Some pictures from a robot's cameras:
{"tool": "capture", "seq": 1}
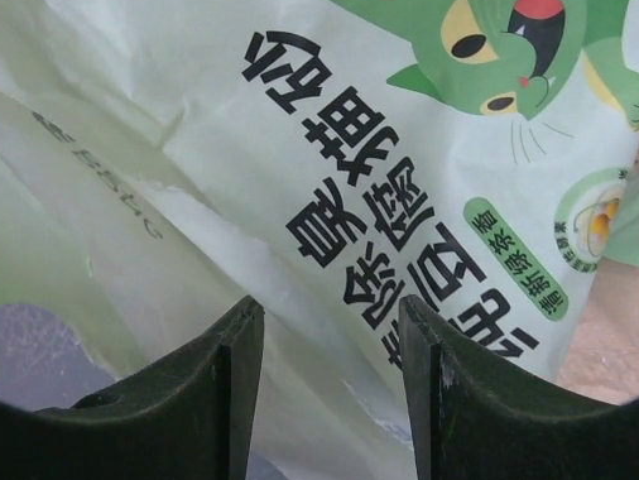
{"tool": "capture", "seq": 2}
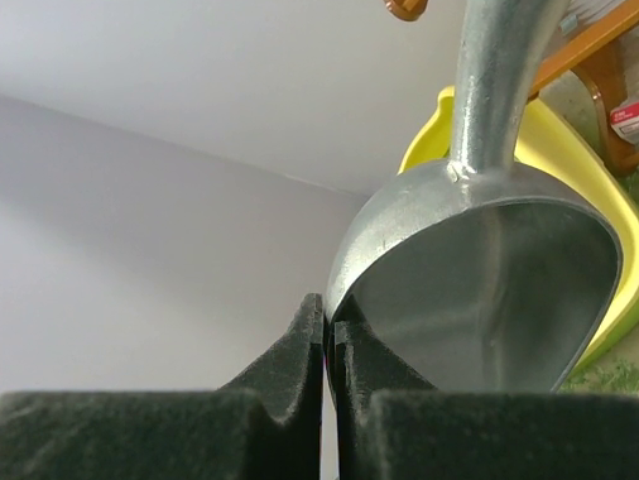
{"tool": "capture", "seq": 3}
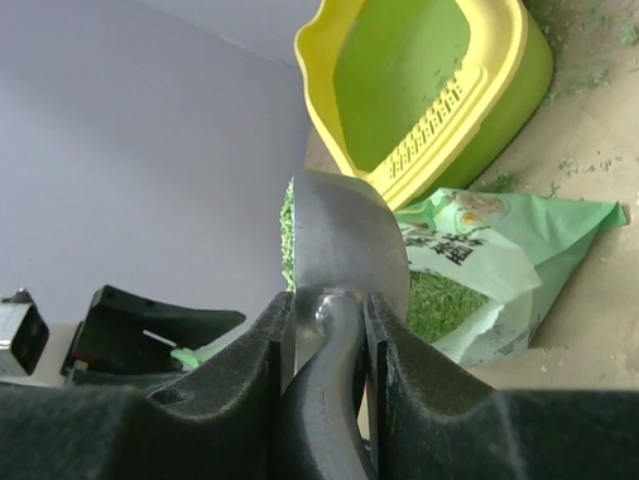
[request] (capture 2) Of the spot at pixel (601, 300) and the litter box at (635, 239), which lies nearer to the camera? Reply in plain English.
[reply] It looks like the spot at pixel (601, 300) is nearer.
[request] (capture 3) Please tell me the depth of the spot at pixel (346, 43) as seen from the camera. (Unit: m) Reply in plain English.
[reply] I'd say 0.75m.
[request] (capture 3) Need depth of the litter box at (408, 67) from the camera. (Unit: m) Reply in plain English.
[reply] 0.72m from the camera.
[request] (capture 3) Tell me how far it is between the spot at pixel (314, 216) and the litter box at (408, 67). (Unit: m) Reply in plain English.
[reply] Looks like 0.63m.
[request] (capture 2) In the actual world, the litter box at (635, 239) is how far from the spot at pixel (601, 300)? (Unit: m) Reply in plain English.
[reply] approx 0.32m
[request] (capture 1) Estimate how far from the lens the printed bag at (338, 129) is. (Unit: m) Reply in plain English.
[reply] 0.17m from the camera.
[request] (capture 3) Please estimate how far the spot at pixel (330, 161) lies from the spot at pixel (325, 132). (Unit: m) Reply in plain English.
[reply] ~0.28m
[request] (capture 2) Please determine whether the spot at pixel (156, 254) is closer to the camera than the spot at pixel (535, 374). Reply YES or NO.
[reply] NO
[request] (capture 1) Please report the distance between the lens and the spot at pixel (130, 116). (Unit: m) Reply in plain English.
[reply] Roughly 0.16m from the viewpoint.
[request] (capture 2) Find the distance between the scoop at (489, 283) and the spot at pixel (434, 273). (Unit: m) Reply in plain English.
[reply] Close to 0.02m.
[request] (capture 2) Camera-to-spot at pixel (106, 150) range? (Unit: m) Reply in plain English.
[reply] Around 0.95m.
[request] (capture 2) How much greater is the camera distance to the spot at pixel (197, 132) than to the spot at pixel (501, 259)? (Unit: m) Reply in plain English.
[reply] The gap is 0.79m.
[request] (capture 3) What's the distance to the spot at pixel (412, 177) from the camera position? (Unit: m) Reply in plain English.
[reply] Estimated at 0.51m.
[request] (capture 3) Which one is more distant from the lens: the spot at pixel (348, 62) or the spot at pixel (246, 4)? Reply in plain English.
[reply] The spot at pixel (246, 4) is farther.
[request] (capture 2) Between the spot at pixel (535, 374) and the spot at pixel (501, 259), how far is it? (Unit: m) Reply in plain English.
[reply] About 0.04m apart.
